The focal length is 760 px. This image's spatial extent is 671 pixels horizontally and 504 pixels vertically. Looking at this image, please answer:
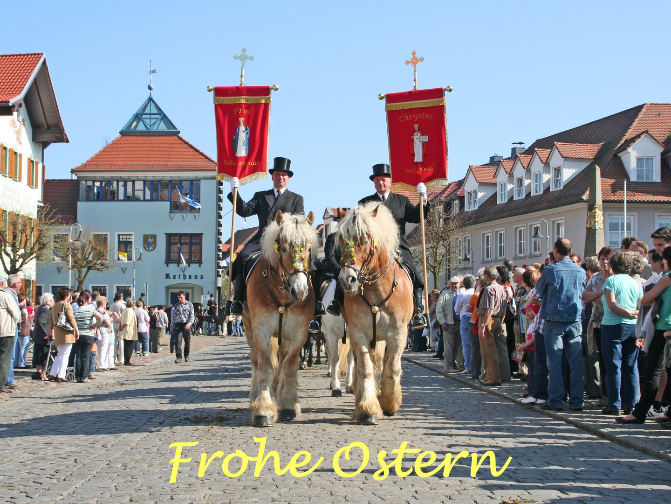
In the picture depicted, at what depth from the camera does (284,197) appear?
34.2 ft

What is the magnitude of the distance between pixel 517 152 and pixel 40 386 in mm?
48741

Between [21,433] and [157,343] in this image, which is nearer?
[21,433]

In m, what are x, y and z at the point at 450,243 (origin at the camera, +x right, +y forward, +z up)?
(6.98, 46.45, 0.52)

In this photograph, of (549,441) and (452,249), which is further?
(452,249)

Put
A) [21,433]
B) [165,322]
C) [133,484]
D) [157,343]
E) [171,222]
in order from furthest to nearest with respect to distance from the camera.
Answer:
[171,222] > [165,322] > [157,343] > [21,433] > [133,484]

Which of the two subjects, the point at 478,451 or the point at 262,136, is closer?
the point at 478,451

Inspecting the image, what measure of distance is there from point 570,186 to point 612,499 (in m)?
38.8

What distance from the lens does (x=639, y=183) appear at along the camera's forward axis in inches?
1570

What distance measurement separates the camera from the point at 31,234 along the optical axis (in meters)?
36.2

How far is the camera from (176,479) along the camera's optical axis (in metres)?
5.87

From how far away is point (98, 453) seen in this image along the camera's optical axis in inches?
278

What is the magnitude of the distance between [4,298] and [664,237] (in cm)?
1051

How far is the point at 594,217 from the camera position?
730 inches

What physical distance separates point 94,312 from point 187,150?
147 feet

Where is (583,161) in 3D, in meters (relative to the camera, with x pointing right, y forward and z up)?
(13.87, 42.75, 5.04)

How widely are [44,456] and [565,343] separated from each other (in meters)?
6.35

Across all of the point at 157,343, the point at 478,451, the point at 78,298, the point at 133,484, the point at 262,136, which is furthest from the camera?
the point at 157,343

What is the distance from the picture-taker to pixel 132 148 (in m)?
59.8

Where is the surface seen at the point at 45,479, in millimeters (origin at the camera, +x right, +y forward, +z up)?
(-2277, 6002, -1782)

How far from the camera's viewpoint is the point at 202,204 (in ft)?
189

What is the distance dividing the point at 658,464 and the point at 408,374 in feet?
32.5

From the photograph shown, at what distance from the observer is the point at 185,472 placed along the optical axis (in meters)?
6.13
